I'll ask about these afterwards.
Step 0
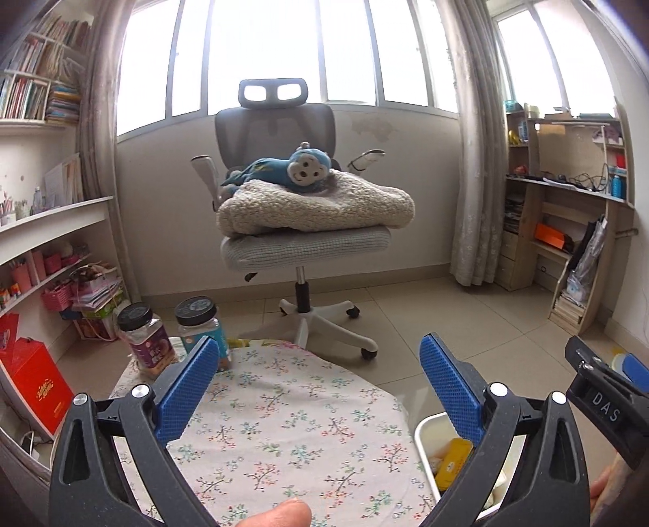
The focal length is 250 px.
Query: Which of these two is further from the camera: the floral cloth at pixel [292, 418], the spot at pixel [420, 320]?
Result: spot at pixel [420, 320]
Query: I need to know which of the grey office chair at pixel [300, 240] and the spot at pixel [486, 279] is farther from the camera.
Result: spot at pixel [486, 279]
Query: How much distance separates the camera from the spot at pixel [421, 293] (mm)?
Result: 1356
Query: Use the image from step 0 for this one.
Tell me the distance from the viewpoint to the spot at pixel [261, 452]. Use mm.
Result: 315
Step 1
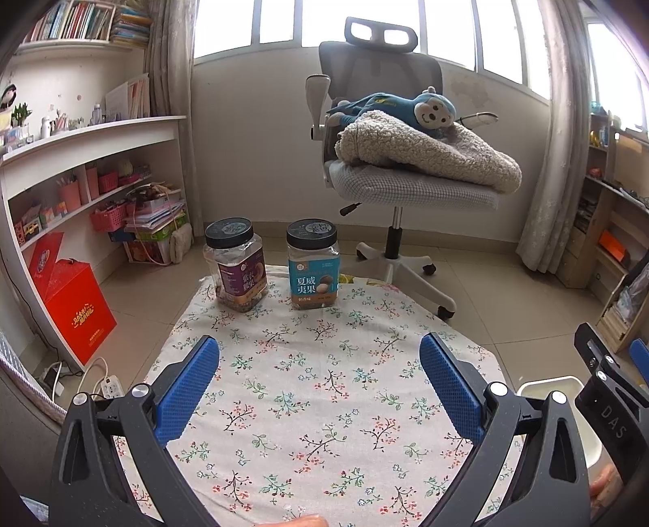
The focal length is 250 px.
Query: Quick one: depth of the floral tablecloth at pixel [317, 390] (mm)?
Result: 342
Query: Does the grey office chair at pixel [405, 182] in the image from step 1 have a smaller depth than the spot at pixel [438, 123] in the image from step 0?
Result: Yes
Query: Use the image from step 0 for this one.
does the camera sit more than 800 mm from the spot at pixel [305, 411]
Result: No
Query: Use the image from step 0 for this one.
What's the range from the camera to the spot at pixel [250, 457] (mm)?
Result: 306
